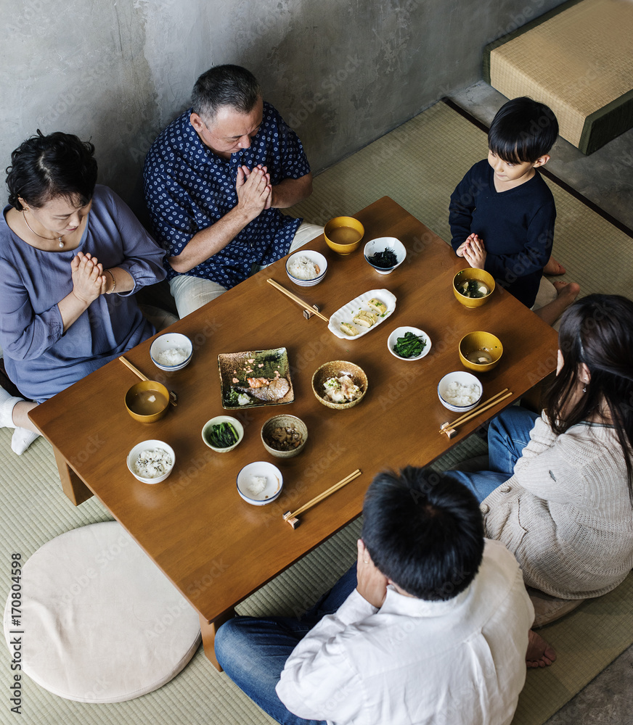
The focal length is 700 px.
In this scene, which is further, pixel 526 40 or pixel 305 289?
pixel 526 40

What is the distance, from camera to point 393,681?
1.45 m

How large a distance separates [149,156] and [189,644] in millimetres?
1811

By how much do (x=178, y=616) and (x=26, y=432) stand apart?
1003 millimetres

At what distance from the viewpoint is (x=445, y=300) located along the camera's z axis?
8.03 feet

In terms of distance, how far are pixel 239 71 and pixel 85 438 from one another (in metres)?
1.38

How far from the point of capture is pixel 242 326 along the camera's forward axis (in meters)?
2.37

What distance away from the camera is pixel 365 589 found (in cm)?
169

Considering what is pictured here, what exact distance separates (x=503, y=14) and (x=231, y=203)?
2.33 m

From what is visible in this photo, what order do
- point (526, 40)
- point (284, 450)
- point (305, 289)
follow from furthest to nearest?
point (526, 40) > point (305, 289) > point (284, 450)

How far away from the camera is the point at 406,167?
3.96 m

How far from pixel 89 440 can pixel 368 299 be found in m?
1.03

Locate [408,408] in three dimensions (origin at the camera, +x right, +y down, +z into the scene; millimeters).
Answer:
(287, 144, 2180)

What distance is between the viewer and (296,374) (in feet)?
7.42

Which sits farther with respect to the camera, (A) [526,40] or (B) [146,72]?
(A) [526,40]

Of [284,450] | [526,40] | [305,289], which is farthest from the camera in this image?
[526,40]

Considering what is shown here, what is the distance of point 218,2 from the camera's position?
2707 mm

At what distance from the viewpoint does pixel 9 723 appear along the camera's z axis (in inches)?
90.9

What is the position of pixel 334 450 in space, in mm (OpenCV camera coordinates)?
(53, 264, 2092)

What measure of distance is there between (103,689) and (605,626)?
5.67 ft

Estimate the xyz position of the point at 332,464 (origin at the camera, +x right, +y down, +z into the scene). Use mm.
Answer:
(46, 301, 2062)

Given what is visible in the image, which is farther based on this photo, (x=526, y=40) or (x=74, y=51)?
(x=526, y=40)

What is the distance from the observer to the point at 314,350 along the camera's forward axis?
2316 mm
